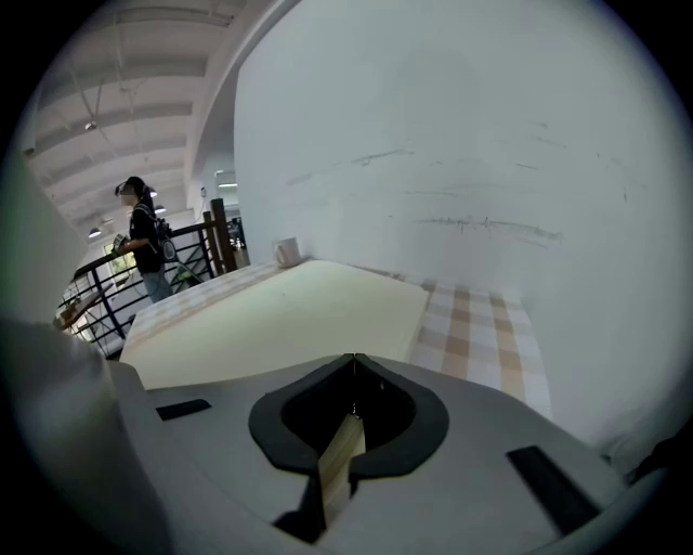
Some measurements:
how far away is point (262, 190) from the camera in this shot
Looks like 685 millimeters.
How far does point (374, 213) lie from the point of view of this shot?
391 millimeters.
Can you measure point (418, 196) to point (459, 325)?
~264 millimeters
Is point (367, 192) nearer than 600 millimeters to the camera or not? Answer yes or no.
Yes
How far is point (250, 163) away from point (433, 348)?
About 1068 millimeters apart.
What's the camera's distance to point (418, 196)?
Roughly 315 millimeters.
